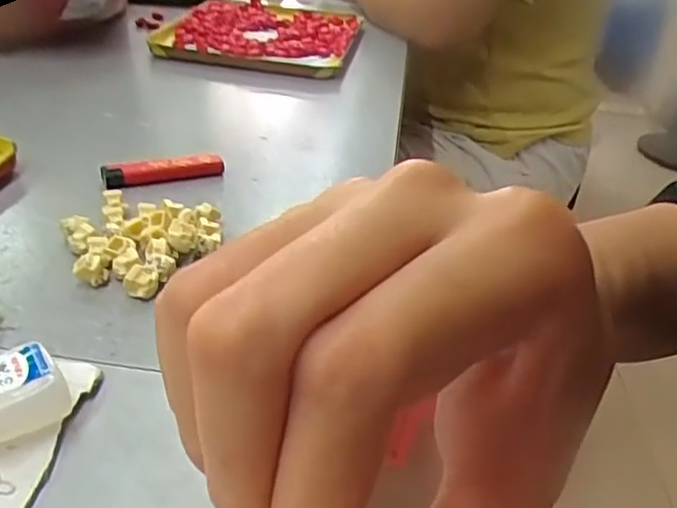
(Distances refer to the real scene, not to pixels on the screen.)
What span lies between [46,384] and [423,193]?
188 mm

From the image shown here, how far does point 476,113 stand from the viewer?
90.6 centimetres

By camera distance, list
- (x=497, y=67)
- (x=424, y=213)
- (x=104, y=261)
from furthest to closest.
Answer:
(x=497, y=67)
(x=104, y=261)
(x=424, y=213)

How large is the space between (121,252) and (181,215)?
0.157ft

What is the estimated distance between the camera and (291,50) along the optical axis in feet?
2.308

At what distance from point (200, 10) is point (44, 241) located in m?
0.475

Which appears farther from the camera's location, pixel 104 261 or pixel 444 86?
pixel 444 86

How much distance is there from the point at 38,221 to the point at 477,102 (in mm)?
651

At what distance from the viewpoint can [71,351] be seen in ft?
0.972

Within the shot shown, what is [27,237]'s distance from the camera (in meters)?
0.369

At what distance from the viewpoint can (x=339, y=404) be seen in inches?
3.67

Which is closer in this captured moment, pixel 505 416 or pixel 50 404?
pixel 505 416

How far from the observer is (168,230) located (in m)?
0.373

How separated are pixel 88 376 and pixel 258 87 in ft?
1.343

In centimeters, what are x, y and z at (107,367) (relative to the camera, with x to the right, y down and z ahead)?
(-10.1, 5.0, 28.7)

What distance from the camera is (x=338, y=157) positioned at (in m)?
0.498

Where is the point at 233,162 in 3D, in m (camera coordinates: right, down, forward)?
(-0.076, -0.065, 0.477)

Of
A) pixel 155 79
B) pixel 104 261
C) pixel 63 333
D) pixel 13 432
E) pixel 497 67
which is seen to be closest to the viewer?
pixel 13 432

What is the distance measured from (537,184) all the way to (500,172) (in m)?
0.066

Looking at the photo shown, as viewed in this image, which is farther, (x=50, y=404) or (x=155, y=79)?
(x=155, y=79)

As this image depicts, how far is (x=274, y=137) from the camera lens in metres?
0.520

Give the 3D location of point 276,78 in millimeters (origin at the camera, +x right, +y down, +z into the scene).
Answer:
(-59, -168, 638)

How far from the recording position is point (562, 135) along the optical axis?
3.057ft
